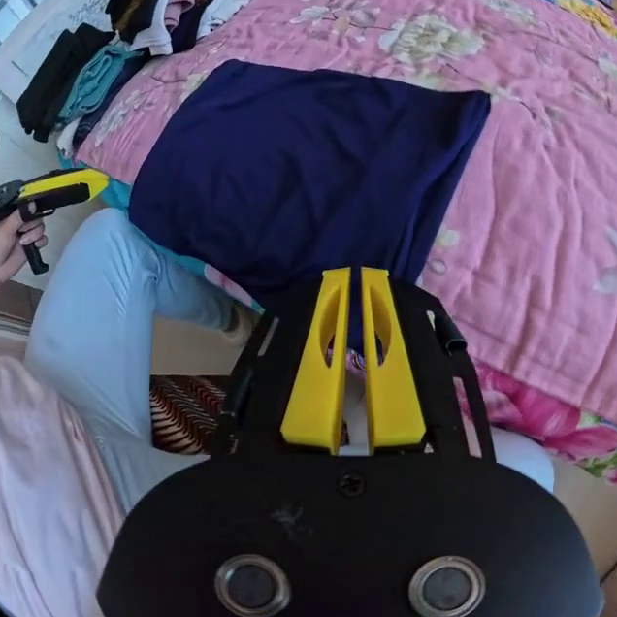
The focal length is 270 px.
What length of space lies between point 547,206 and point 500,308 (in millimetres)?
120

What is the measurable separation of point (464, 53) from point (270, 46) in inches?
14.03

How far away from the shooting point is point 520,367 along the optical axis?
0.630 feet

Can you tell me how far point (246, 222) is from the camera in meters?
0.303

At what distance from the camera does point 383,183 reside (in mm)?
241

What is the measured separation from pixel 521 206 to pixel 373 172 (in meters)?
0.154

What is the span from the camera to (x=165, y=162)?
14.15 inches

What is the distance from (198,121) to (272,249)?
26.2 cm

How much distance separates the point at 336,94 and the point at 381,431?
1.230 ft

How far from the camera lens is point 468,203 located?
0.215m

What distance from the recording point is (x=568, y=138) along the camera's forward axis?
0.588 ft

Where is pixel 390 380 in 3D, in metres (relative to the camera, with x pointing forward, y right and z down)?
(0.072, 0.022, 0.020)

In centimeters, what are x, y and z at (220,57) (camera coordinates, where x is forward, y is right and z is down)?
(38.6, -20.2, -48.5)

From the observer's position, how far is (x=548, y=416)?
0.611 feet

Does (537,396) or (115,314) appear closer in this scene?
(537,396)

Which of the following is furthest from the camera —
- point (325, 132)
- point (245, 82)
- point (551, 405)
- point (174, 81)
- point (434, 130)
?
point (174, 81)

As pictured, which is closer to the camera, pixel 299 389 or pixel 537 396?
pixel 299 389

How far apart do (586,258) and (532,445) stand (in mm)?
197

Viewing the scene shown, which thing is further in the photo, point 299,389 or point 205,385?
point 205,385

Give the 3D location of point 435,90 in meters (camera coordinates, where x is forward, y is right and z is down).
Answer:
(0.232, 0.145, -0.259)

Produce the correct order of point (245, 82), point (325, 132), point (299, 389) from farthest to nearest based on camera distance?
point (245, 82) → point (325, 132) → point (299, 389)

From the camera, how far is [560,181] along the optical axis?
0.181 metres

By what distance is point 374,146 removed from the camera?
0.820ft
